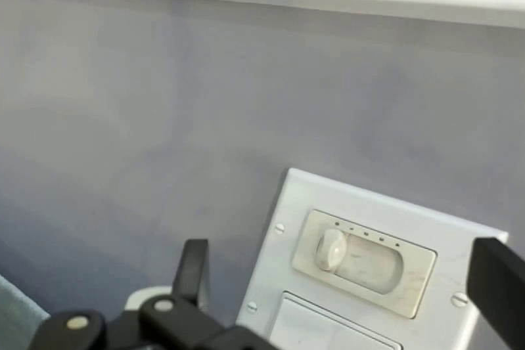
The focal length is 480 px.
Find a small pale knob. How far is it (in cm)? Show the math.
Location: (332, 249)
Endpoints: (322, 269), (340, 231)
Size in pixels = √((340 − 322)² + (269 − 231)²) = 42 px
Real size ≈ 2.2 cm
Distance = focal length × real size / size in pixels = 480 × 2.2 / 42 = 25.1 cm
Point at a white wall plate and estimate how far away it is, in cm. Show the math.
Location: (340, 303)
Endpoints: (259, 254), (476, 320)
Size in pixels = √((476 − 259)² + (320 − 254)²) = 227 px
Real size ≈ 11.4 cm
Distance = focal length × real size / size in pixels = 480 × 11.4 / 227 = 24.1 cm
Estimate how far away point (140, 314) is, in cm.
11.3
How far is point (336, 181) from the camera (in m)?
0.257
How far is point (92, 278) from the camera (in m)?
0.352
